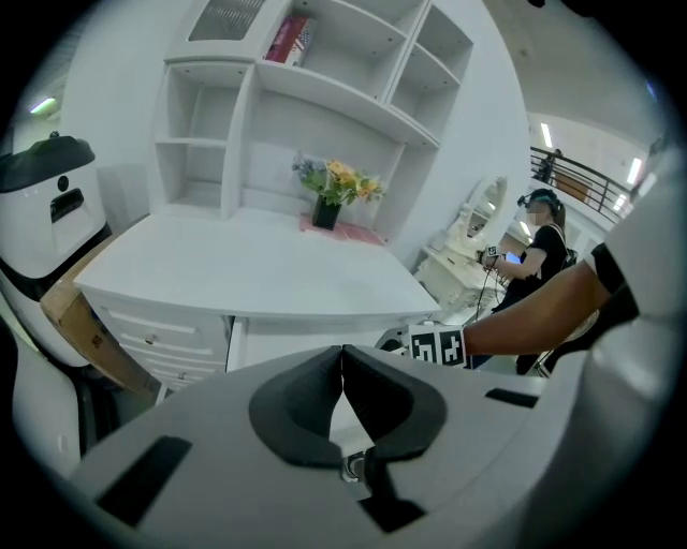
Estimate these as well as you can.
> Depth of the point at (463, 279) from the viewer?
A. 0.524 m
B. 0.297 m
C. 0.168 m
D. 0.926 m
D.
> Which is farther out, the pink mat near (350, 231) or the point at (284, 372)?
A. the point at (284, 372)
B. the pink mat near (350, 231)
B.
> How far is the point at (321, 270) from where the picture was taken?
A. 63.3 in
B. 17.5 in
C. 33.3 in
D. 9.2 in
B.
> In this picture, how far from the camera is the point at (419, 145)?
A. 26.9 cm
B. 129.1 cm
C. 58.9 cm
C.
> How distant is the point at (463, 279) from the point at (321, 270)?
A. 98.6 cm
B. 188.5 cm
A.
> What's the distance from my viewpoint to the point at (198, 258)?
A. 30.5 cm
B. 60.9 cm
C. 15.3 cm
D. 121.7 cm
A.
